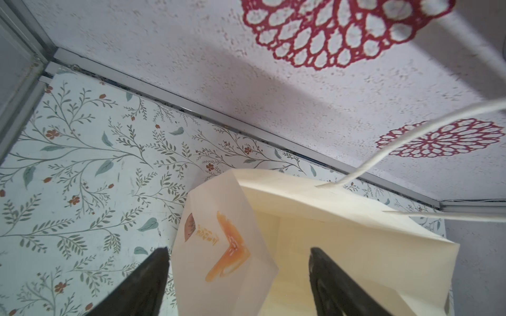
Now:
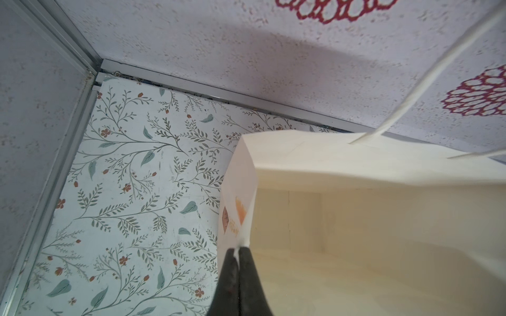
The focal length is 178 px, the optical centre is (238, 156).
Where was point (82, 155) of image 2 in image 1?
[16, 158]
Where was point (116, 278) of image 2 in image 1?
[48, 310]
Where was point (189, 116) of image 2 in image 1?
[157, 126]
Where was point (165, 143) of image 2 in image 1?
[128, 153]
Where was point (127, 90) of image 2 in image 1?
[86, 88]
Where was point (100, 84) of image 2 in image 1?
[52, 77]
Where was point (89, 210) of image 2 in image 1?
[19, 226]
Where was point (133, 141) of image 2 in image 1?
[88, 147]
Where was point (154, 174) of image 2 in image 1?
[111, 186]
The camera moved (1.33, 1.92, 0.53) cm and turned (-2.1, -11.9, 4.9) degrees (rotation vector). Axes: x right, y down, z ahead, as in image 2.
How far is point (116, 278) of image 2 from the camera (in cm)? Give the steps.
Same point in image 1: (48, 310)
Lens distortion: small, but non-square pixels can throw off triangulation
Depth by eye ≈ 29.5 cm
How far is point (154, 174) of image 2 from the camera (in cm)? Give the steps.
Same point in image 1: (111, 186)
Lens distortion: small
With the camera's turn undone = (111, 186) rotated by (2.1, 11.9, -4.9) degrees = (163, 184)
Shift in y = 184 - 174 = 10 px
Pixels from centre = 184 - 156 = 28 px
Depth = (focal length * move down - pixels from centre * move ahead) / shift = (178 * 1.92 - 28 * 0.53) / 10 = (341.76 - 14.84) / 10 = 326.92 / 10 = 32.7 cm
